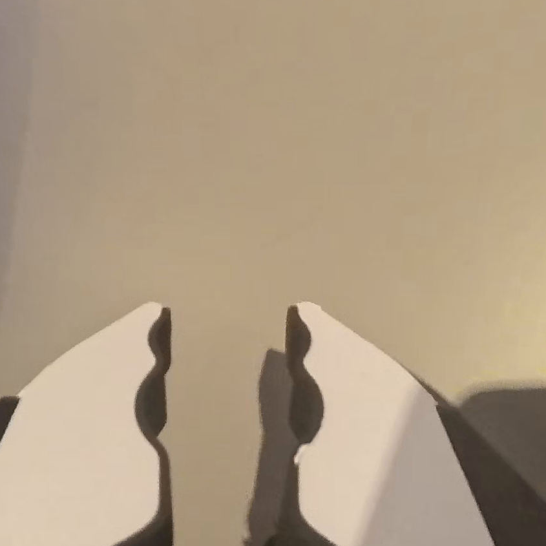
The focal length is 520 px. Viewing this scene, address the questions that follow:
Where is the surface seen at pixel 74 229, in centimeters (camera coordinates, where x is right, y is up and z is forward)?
(-11.6, 2.3, 30.1)

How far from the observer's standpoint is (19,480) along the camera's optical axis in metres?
0.070

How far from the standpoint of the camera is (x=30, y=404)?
0.086m

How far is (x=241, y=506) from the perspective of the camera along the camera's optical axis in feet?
0.683

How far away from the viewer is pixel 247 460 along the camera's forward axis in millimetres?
211

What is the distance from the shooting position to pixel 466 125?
0.194m

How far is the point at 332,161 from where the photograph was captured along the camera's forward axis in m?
0.219

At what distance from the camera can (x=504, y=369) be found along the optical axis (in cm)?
17.1

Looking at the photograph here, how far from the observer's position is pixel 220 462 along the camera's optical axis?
218mm

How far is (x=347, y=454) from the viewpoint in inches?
3.17
